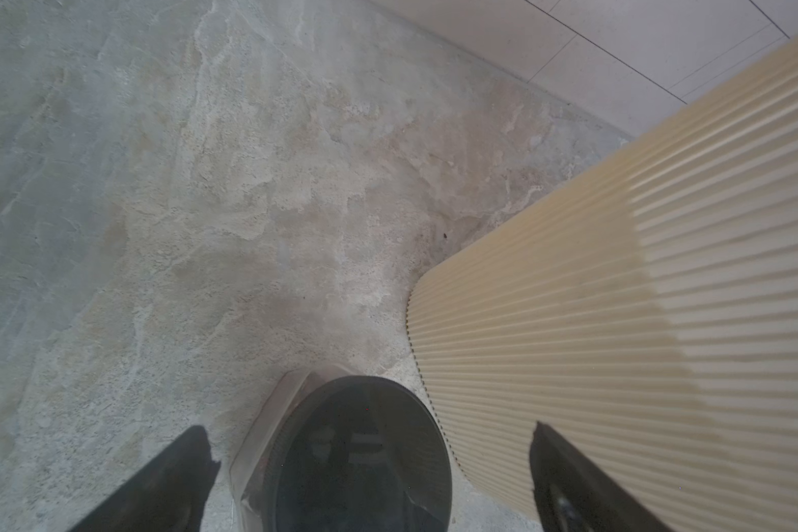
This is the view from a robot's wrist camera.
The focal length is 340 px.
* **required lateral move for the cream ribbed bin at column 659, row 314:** Right.
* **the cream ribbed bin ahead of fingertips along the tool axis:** 3.9 centimetres.
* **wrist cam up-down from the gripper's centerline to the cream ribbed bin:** Up 0.9 centimetres.
